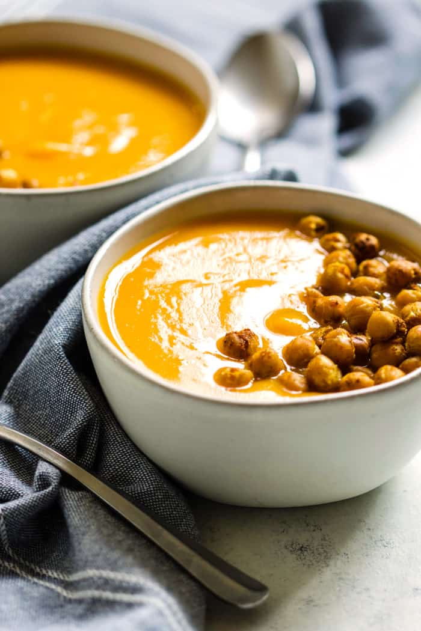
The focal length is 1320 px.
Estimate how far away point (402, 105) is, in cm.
58.3
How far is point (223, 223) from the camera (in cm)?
43.7
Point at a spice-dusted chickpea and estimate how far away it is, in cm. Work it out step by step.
Pixel: (339, 347)
Edge pixels: (331, 331), (348, 365)
Size in the image = sqrt((348 - 331)^2 + (365 - 331)^2) = 38 px
True size: about 1.1 cm
Distance from the camera = focal length * true size / size in the image = 1320 * 1.1 / 38 = 38.2 cm
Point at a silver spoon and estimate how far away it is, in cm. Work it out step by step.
Pixel: (264, 90)
Edge pixels: (243, 167), (288, 33)
Size in the image = sqrt((288 - 243)^2 + (167 - 33)^2) = 141 px
True size: about 6.2 cm
Distance from the camera = focal length * true size / size in the image = 1320 * 6.2 / 141 = 58.0 cm
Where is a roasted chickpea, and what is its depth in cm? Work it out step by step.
Pixel: (385, 326)
Edge pixels: (367, 326), (406, 326)
Size in the image = 406 - 367 = 39 px
True size: about 1.1 cm
Distance from the camera = focal length * true size / size in the image = 1320 * 1.1 / 39 = 37.2 cm
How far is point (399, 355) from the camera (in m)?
0.373
